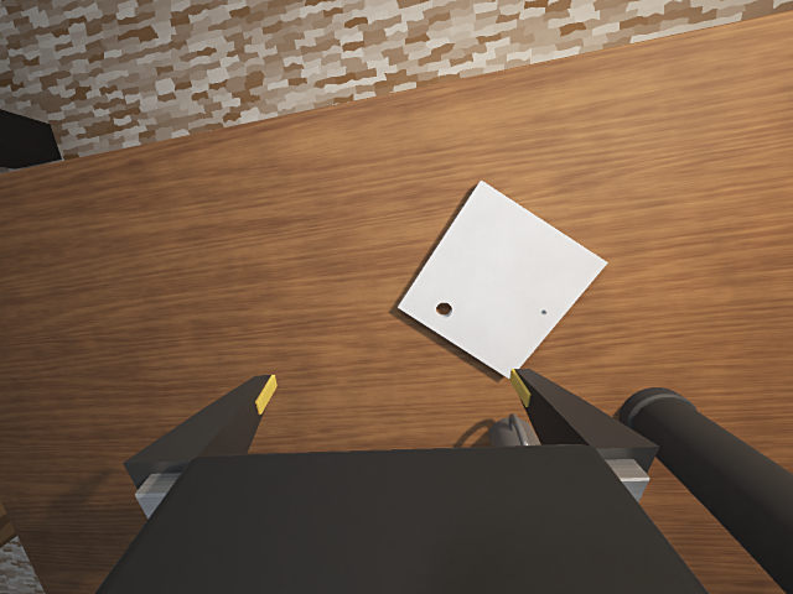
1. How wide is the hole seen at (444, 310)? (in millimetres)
23
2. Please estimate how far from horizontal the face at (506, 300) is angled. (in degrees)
0
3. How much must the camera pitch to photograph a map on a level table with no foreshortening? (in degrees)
14
